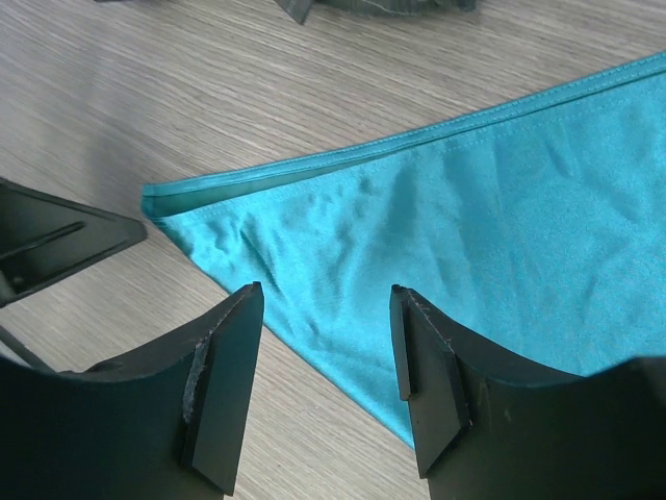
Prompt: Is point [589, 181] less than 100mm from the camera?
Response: Nope

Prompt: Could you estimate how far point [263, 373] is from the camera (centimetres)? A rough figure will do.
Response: 28cm

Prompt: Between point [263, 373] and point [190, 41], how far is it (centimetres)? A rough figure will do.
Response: 23cm

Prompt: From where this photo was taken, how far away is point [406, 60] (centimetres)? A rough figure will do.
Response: 23cm

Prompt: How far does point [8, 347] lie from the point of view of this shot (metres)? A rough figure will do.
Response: 0.38m

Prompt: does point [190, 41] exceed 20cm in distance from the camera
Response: Yep

